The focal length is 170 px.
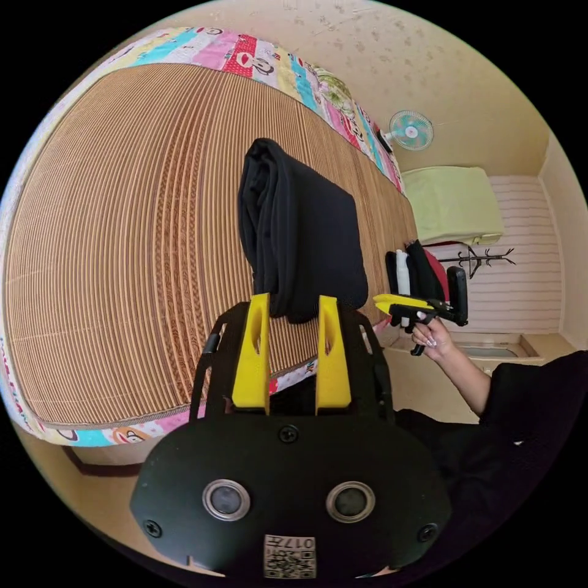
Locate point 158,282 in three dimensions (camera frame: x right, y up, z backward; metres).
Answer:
(-0.190, 0.024, -0.191)

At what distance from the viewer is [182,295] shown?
0.701 ft

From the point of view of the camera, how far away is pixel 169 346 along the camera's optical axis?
0.198 m

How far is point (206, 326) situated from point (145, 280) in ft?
0.360

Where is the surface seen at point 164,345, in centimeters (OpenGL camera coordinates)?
(-18.6, -6.3, -19.3)

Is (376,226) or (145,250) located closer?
(145,250)

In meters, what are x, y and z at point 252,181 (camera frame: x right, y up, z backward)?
(-0.077, 0.199, -0.248)

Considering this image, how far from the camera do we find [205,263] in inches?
9.25

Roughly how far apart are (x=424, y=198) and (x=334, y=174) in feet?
6.653

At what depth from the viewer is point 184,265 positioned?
0.215 metres

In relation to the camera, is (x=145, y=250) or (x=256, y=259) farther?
(x=256, y=259)

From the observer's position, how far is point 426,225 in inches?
66.14

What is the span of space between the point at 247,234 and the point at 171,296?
5.94 inches

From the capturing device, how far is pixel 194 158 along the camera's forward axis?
0.203 metres

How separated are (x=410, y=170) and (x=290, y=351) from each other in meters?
2.649

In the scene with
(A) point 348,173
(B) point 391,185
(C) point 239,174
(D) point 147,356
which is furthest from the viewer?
(B) point 391,185

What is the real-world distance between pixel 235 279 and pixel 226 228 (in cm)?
8.6

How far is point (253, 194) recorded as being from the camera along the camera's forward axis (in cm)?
25.5

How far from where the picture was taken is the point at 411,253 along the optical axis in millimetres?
675

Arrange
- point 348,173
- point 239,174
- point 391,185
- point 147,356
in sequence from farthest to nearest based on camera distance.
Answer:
point 391,185, point 348,173, point 239,174, point 147,356

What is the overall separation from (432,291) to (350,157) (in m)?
0.703

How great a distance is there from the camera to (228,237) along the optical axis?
258 millimetres

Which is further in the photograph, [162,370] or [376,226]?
[376,226]
